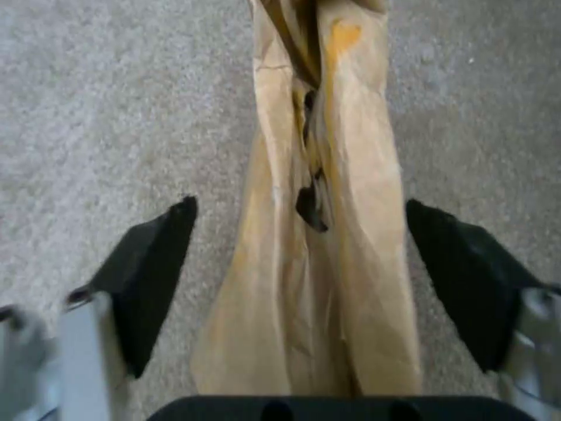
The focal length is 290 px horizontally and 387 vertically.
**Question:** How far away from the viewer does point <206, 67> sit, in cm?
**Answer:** 21.7 cm

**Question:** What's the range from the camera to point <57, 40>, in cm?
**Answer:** 23.8 cm

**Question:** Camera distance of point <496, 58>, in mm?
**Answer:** 203 mm

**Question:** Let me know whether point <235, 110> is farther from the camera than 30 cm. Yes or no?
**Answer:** no

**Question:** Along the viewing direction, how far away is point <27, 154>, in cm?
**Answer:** 19.9 cm

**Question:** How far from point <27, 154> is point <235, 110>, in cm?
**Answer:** 14.8 cm

